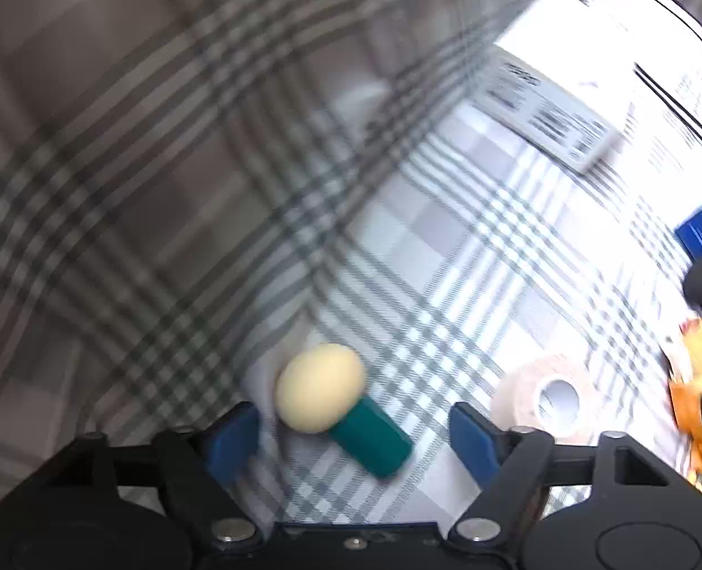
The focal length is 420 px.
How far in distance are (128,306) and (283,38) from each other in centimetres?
13.2

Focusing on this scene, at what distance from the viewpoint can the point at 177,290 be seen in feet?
0.585

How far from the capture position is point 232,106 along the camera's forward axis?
0.508ft

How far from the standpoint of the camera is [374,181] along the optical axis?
9.39 inches

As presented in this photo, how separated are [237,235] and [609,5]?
1.877ft

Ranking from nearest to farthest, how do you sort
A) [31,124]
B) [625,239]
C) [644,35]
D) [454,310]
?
1. [31,124]
2. [454,310]
3. [625,239]
4. [644,35]

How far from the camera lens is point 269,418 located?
0.173 metres

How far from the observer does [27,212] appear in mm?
105

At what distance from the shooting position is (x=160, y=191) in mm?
149

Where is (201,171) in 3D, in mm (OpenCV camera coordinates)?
(-61, -47, 159)

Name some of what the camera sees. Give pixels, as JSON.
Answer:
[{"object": "small mushroom-shaped toy", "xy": [336, 409]}]

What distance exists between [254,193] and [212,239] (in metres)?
0.029

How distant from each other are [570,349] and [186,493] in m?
0.219

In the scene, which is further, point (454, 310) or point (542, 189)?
point (542, 189)

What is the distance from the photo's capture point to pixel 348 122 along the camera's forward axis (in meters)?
0.191

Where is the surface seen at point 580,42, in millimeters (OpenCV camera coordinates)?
(188, -205, 267)

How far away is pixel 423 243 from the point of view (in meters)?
0.230

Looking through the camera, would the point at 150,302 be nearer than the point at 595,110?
Yes
